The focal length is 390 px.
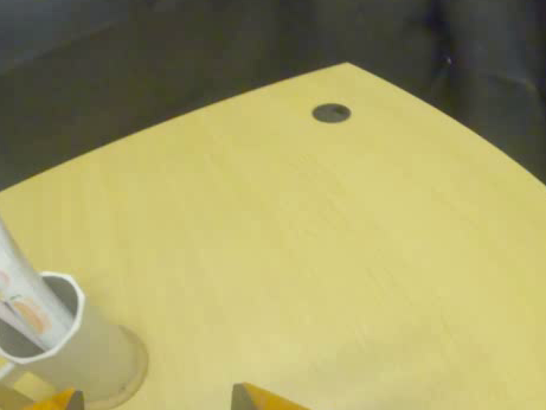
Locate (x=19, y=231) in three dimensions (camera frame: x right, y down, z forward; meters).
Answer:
(-0.350, 0.040, 0.443)

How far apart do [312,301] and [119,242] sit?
0.757 feet

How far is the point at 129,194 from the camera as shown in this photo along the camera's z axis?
47.0cm

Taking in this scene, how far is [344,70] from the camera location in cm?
65.8

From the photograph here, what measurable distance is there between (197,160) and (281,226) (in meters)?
0.184

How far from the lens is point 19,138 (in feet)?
1.687

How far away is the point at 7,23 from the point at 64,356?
0.525 m

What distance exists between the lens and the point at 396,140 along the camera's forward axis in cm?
47.5

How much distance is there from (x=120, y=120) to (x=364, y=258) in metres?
0.458

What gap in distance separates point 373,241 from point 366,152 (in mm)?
154

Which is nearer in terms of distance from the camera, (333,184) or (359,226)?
(359,226)

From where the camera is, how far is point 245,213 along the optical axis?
1.353 feet

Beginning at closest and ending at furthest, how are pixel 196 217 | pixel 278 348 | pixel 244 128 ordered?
pixel 278 348, pixel 196 217, pixel 244 128

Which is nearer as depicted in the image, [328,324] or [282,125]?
[328,324]

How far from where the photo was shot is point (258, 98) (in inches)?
24.19

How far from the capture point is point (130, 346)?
0.280m

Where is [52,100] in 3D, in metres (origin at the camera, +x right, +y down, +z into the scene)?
(-0.331, -0.197, 0.502)

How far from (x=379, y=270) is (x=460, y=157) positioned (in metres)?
0.220

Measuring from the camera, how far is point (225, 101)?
2.067ft

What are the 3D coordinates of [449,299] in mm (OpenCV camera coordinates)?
(161, 85, 300)

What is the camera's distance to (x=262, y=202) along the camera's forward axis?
422mm

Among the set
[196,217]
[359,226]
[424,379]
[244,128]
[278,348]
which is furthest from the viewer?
[244,128]
